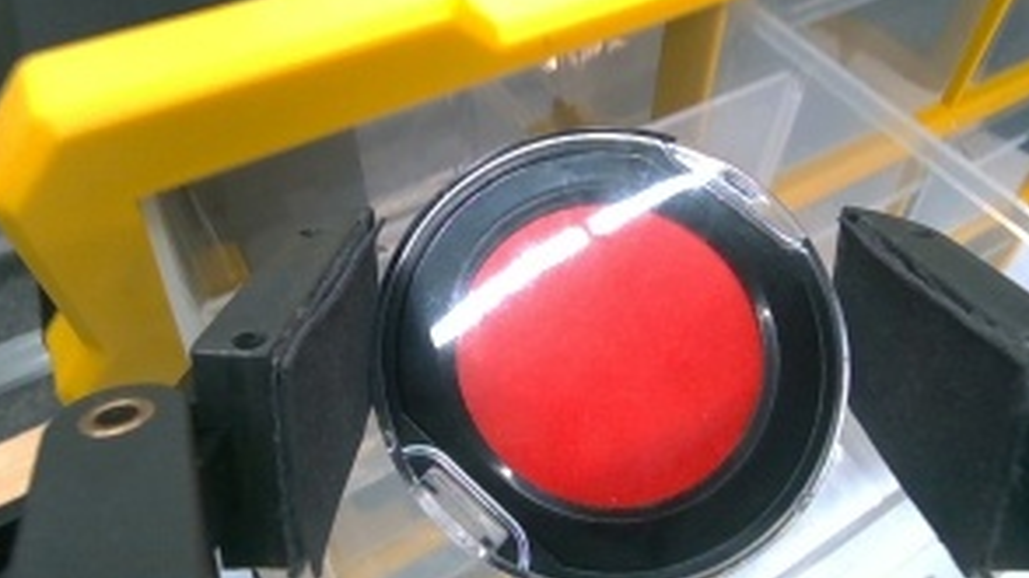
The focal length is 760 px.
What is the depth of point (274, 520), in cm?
6.8
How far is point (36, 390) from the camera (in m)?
1.217
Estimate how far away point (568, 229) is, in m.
0.086
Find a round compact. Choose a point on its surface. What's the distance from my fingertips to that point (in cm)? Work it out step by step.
Where the fingertips would meet: pixel (590, 268), depth: about 11.4 cm
Round compact: pixel (610, 380), depth: about 7.9 cm
Ahead = object depth - fingertip depth = 7.9 - 11.4 = -3.5 cm
Right of the fingertips: about -0.1 cm
Down from the fingertips: about 1.0 cm
Total distance = sqrt(ahead^2 + right^2 + down^2) = sqrt((-3.5)^2 + (-0.1)^2 + 1.0^2) = 3.6 cm
